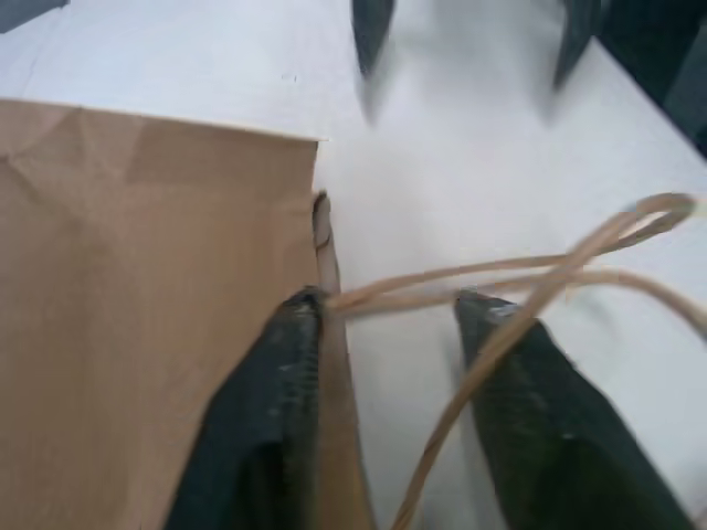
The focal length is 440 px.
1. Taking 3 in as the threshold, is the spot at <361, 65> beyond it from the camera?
Yes
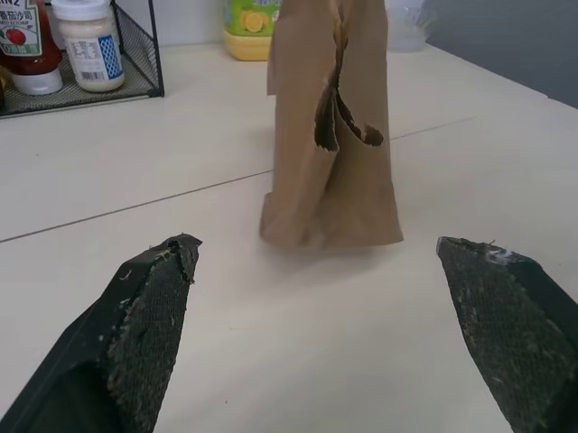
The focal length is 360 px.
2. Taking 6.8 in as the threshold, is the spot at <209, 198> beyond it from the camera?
Yes
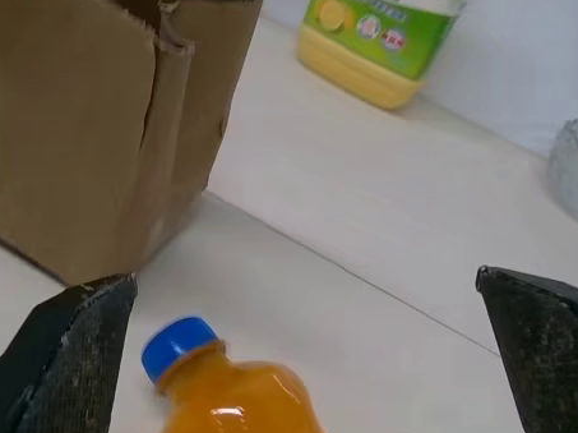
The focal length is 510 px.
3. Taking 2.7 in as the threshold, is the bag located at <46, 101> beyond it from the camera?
Yes
